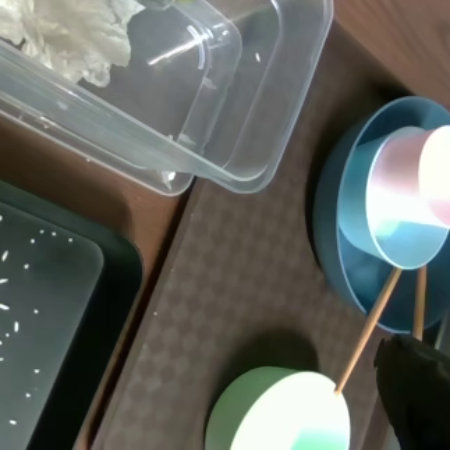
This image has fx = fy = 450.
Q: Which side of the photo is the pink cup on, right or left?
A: Right
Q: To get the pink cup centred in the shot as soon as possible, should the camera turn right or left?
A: Right
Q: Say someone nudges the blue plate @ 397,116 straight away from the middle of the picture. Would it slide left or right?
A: Right
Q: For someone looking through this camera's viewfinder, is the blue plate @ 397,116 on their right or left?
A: Right
